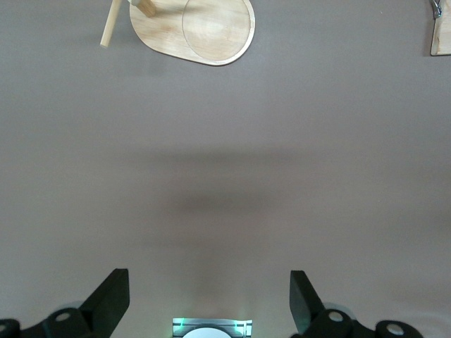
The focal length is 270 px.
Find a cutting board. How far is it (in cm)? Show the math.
Position in the image: (208, 32)
Edges: (136, 32), (254, 32)
Span in the image = 254 − 136 = 118 px
Actual span ≈ 20.7 cm
Depth = focal length × actual span / span in the image = 270 × 20.7 / 118 = 47.4 cm
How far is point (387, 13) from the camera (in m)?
0.48
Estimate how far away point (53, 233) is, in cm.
59.8
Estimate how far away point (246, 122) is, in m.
0.53
